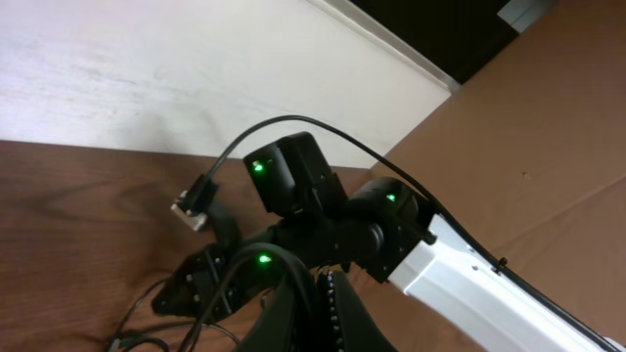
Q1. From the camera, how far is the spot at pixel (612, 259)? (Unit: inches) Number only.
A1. 27.6

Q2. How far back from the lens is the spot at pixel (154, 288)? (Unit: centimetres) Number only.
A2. 42.6

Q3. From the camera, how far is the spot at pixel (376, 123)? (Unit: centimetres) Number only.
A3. 88.0

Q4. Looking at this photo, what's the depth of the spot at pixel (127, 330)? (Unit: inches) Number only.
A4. 14.9

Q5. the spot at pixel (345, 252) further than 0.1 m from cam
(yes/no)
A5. Yes.

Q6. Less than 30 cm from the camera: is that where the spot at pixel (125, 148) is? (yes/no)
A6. No.

